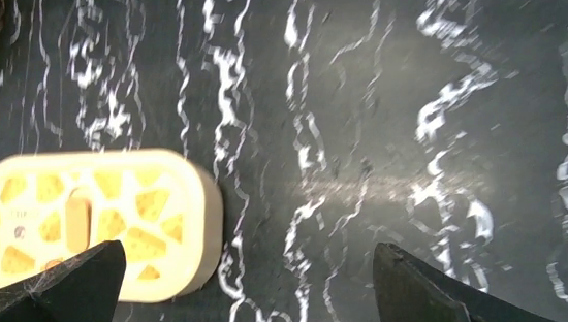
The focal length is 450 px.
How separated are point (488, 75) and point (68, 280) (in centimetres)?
29.9

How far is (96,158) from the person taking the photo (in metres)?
0.314

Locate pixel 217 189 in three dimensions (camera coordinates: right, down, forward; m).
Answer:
(-0.049, 0.021, 0.327)

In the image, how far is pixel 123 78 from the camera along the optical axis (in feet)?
1.244

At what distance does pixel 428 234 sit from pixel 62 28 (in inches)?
14.01

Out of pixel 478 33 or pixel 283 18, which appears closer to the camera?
pixel 478 33

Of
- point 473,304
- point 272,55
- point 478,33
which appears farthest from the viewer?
point 272,55

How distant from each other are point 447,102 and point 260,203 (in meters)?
0.150

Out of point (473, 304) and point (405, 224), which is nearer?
point (473, 304)

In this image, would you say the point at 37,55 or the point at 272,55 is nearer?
the point at 272,55

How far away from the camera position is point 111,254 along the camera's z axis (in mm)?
133

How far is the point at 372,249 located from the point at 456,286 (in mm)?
212

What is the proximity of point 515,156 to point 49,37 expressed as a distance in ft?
1.297

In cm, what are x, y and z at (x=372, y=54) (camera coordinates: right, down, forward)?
(6.4, -7.7, 33.7)

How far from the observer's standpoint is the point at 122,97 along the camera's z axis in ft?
1.234

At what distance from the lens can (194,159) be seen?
35.1cm

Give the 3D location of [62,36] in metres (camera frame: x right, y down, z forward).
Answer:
(-0.198, -0.111, 0.402)

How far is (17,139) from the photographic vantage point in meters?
0.392

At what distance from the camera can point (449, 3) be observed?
0.332m

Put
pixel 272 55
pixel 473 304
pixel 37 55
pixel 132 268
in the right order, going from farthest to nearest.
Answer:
pixel 37 55 > pixel 272 55 > pixel 132 268 > pixel 473 304

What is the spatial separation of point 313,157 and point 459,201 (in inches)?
4.11

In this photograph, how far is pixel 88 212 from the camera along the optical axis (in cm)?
30.6

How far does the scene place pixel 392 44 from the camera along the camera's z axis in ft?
1.100
